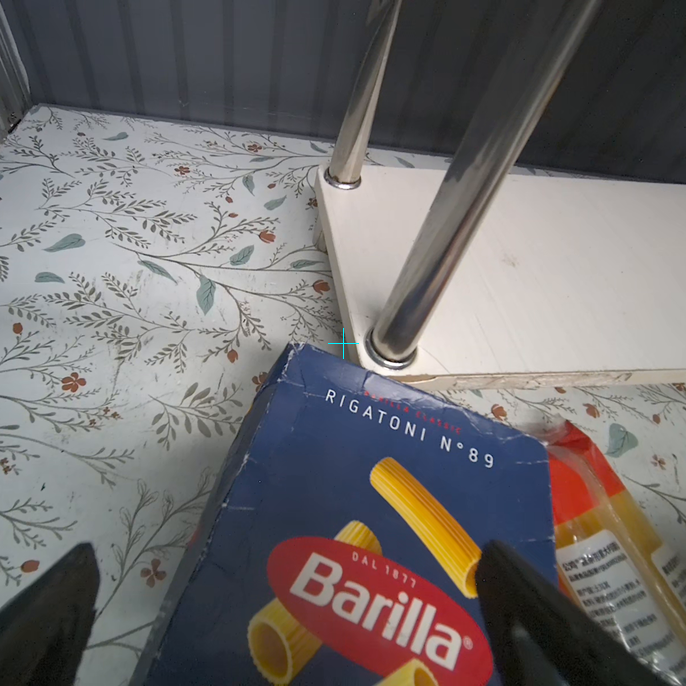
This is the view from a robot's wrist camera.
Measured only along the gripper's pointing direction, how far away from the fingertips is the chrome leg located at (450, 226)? 88 mm.
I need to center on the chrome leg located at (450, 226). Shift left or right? Right.
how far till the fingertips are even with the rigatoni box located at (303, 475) 70 mm.
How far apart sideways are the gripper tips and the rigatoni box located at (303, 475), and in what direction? Right by 9 mm.
